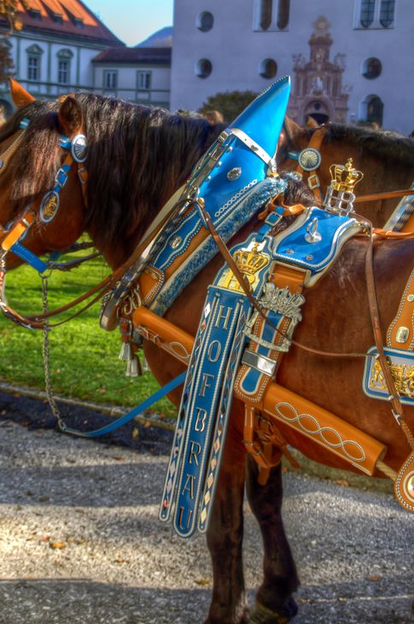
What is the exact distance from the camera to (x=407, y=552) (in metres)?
4.02

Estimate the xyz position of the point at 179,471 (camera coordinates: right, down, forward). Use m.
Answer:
(-0.10, 0.57, 2.77)

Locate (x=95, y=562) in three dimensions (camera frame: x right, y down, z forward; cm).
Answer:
(-54, 122, 380)

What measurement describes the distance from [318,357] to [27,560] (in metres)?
2.12

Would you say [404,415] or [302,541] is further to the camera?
[302,541]

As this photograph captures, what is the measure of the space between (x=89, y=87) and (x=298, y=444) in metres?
44.7

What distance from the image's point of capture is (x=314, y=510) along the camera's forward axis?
4.42 metres

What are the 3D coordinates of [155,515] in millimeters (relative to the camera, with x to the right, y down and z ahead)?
(-288, 1125, 4303)

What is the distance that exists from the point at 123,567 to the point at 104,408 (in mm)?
2041

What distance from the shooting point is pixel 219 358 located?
2.57 m

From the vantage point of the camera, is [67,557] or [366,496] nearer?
[67,557]

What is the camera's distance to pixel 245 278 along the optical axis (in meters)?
2.53

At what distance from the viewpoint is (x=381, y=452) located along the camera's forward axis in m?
2.33

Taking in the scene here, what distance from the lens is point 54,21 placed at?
4206 centimetres

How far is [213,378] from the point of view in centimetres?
260

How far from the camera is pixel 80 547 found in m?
3.94

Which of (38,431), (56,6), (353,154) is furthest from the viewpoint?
(56,6)

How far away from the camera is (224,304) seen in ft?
8.42

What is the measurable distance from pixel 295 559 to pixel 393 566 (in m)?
0.49

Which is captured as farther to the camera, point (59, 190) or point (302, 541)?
point (302, 541)

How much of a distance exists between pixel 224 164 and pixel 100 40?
44201 millimetres

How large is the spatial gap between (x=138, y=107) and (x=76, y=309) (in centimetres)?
607

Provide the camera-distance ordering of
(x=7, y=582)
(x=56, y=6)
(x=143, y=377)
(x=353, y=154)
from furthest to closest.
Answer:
(x=56, y=6)
(x=143, y=377)
(x=353, y=154)
(x=7, y=582)
